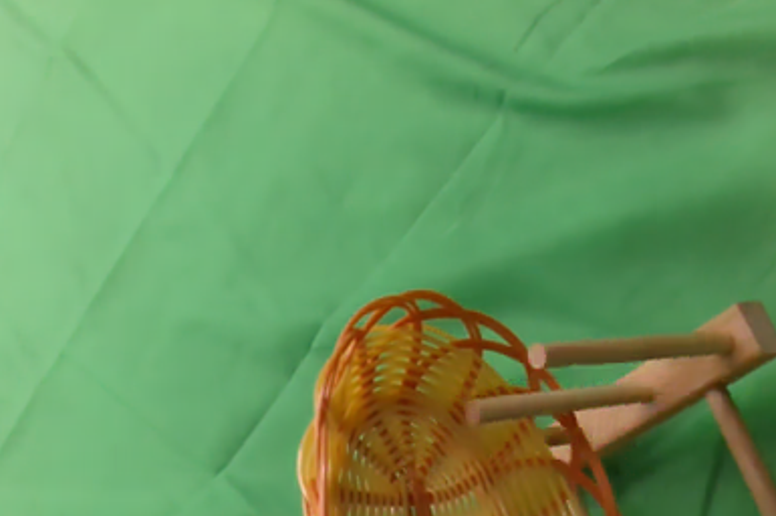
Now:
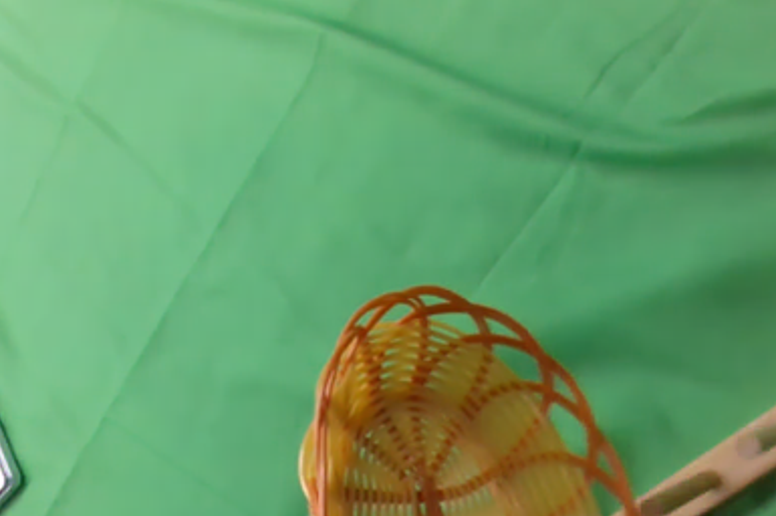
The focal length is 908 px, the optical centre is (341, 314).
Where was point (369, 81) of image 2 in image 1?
[323, 29]
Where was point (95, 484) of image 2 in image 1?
[48, 417]
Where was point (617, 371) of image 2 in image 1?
[525, 319]
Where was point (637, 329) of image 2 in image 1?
[546, 277]
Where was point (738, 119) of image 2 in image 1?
[654, 72]
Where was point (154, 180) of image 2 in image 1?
[124, 122]
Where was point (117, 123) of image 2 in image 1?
[96, 67]
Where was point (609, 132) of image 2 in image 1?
[536, 82]
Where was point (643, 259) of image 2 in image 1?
[557, 208]
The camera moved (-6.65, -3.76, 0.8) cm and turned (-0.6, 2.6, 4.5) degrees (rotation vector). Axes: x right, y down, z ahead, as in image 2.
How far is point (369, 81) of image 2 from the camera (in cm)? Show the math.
Same point in image 1: (323, 29)
Lens distortion: small
With the camera's turn undone = (323, 29) rotated by (0.6, -2.6, -4.5) degrees = (259, 22)
Shift in x = 259 - 369 = -110 px
Pixels from centre = 259 - 341 = -82 px
Depth = (focal length * move right - pixels from centre * move ahead) / shift = (908 * (-6.65) - (-82) * 0.8) / (-110) = (-6038.2 - (-65.6)) / (-110) = -5972.6 / (-110) = 54.3 cm
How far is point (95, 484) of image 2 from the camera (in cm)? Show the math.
Same point in image 1: (48, 417)
Lens distortion: small
With the camera's turn undone = (48, 417) rotated by (0.6, -2.6, -4.5) degrees = (11, 434)
Shift in x = 11 - 95 = -84 px
Pixels from centre = 11 - 341 = -330 px
Depth = (focal length * move right - pixels from centre * move ahead) / shift = (908 * (-6.65) - (-330) * 0.8) / (-84) = (-6038.2 - (-264)) / (-84) = -5774.2 / (-84) = 68.7 cm
